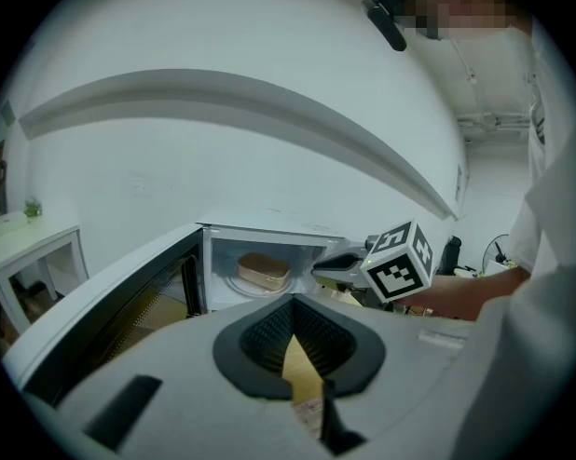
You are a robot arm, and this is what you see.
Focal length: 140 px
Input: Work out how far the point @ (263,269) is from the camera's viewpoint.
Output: 419 millimetres or so.
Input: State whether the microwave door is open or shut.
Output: Open
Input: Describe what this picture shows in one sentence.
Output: A fisheye view from a gripper shows an open microwave with a brown container inside, while another hand-held gripper bearing a black-and-white marker cube reaches toward it.
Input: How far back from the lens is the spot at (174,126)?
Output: 446 millimetres from the camera.
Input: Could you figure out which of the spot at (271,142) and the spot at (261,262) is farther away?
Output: Probably the spot at (271,142).
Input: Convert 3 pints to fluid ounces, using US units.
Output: 48 US fluid ounces
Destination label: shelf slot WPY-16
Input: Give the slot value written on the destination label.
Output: WPY-16
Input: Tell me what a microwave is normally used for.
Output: It is normally used for heating or cooking food.
